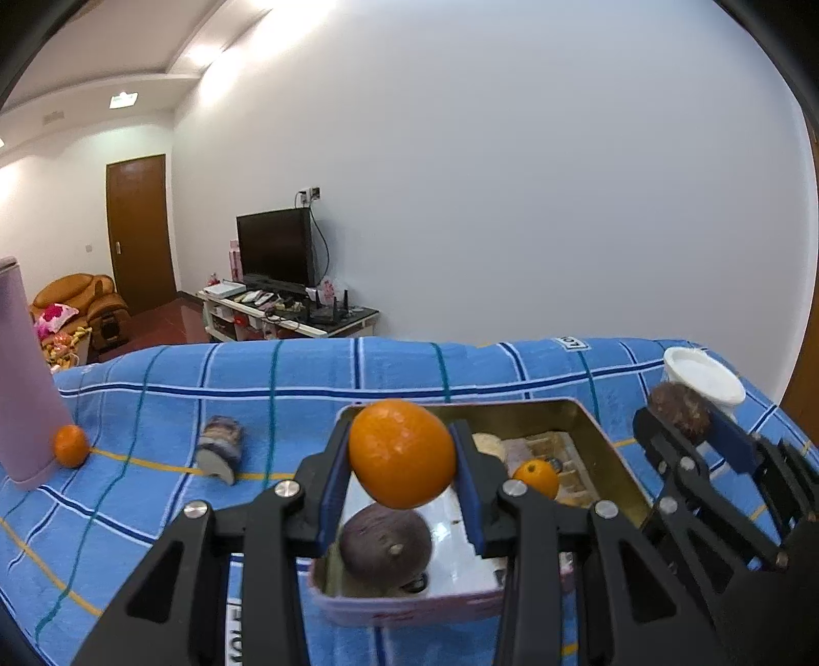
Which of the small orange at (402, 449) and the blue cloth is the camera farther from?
the blue cloth
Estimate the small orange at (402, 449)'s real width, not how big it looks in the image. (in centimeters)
3.4 cm
